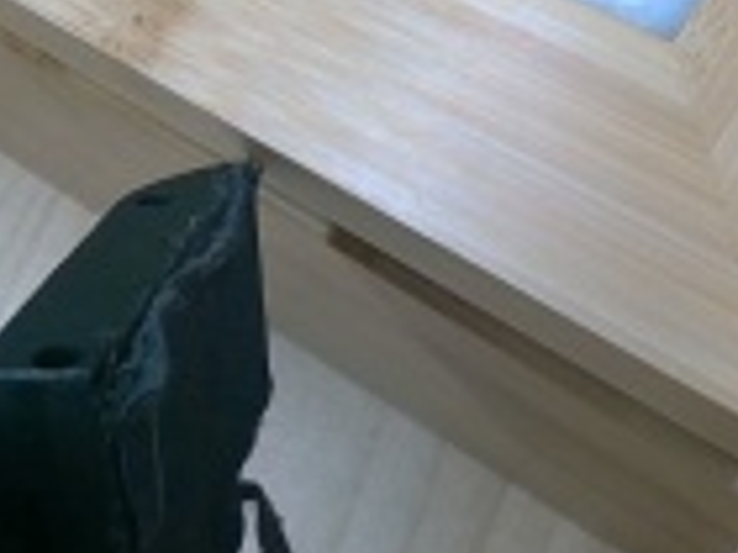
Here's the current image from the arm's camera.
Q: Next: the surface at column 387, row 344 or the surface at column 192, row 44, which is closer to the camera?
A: the surface at column 192, row 44
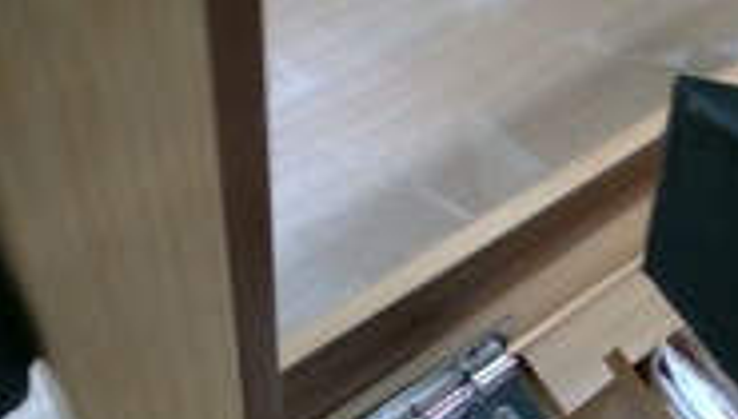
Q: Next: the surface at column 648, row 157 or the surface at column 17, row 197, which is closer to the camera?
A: the surface at column 17, row 197
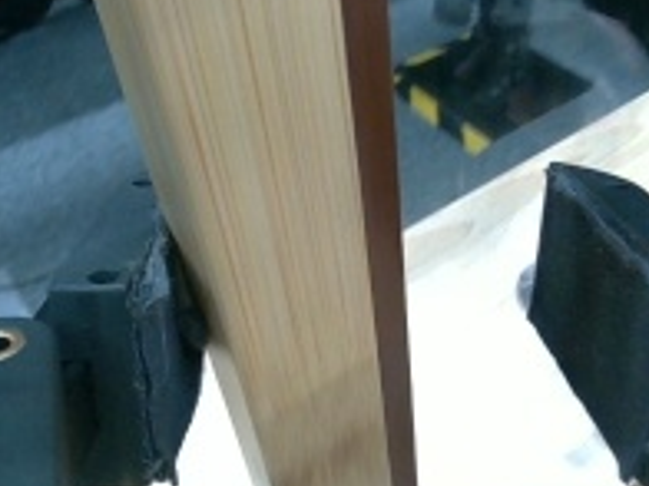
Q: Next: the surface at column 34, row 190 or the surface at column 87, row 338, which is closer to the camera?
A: the surface at column 87, row 338
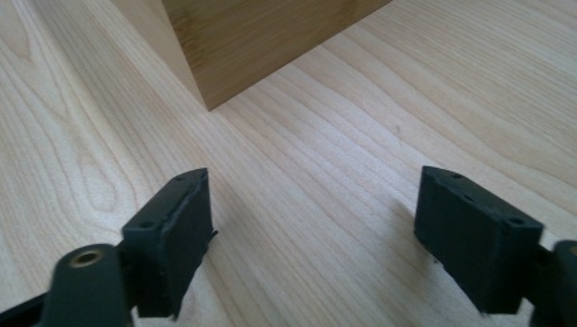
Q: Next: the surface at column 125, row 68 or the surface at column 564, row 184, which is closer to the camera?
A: the surface at column 564, row 184
